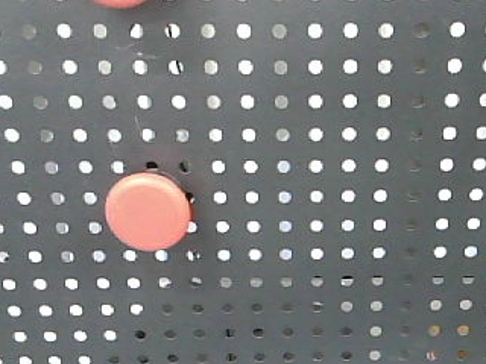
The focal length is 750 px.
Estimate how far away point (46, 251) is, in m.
0.38
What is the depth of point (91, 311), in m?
0.39
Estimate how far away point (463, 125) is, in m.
0.35
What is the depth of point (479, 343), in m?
0.41
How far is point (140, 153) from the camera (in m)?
0.36
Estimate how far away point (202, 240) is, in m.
0.38
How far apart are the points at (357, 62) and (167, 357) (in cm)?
18.6
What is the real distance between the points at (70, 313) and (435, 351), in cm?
19.6
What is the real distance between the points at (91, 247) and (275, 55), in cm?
13.4
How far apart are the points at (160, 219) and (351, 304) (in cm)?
11.1
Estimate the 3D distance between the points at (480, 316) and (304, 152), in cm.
13.0
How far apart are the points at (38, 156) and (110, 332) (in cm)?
9.9
